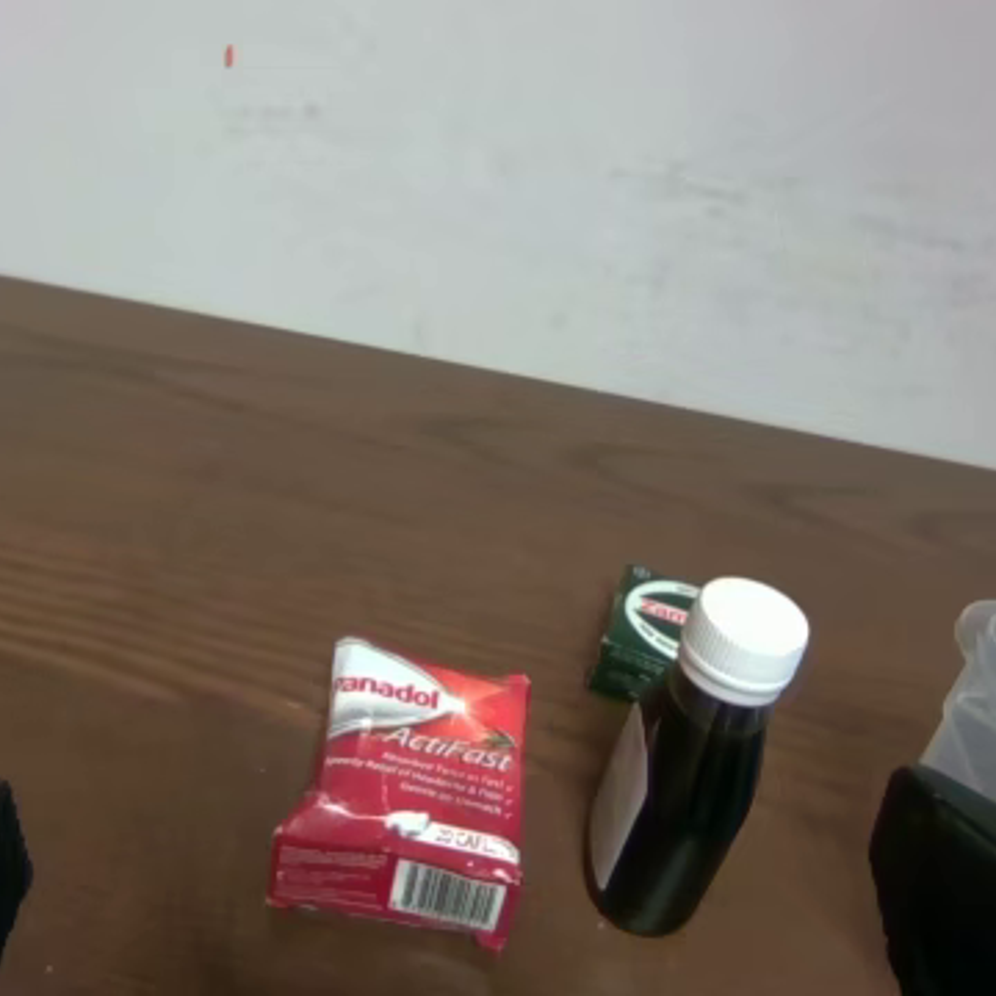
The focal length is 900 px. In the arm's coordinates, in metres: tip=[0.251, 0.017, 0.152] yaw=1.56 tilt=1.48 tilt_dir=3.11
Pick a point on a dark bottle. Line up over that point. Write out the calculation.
Dark bottle: at (681, 773)
Going straight down, the gripper lands: below the image
Gap right in the image ≈ 0.087 m
Gap up in the image ≈ 0.103 m
Image right, in the arm's axes = (cos(yaw), sin(yaw)) = (cos(1.56), sin(1.56)) = (0.011, 1.000)
Image up, in the arm's axes = (-sin(yaw), cos(yaw)) = (-1.000, 0.011)
Move = gap right × image right + gap up × image up = 0.087 × (0.011, 1.000) + 0.103 × (-1.000, 0.011) = (-0.102, 0.088) m
Target = tip + move = (0.251, 0.017) + (-0.102, 0.088) = (0.149, 0.105) m
Distance to move = √((-0.102)² + 0.088²) = 0.135 m
Lined up already (within 0.02 m)? 0.135 ≥ 0.02, so no
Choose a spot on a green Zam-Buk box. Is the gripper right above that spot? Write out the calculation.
Green Zam-Buk box: at (651, 604)
Going straight down, the gripper lands: below the image
Gap right in the image ≈ 0.118 m
Gap up in the image ≈ 0.232 m
Image right, in the arm's axes = (cos(yaw), sin(yaw)) = (cos(1.56), sin(1.56)) = (0.011, 1.000)
Image up, in the arm's axes = (-sin(yaw), cos(yaw)) = (-1.000, 0.011)
Move = gap right × image right + gap up × image up = 0.118 × (0.011, 1.000) + 0.232 × (-1.000, 0.011) = (-0.231, 0.121) m
Target = tip + move = (0.251, 0.017) + (-0.231, 0.121) = (0.020, 0.138) m
Distance to move = √((-0.231)² + 0.121²) = 0.261 m
Lined up (within 0.02 m)? 0.261 ≥ 0.02, so no
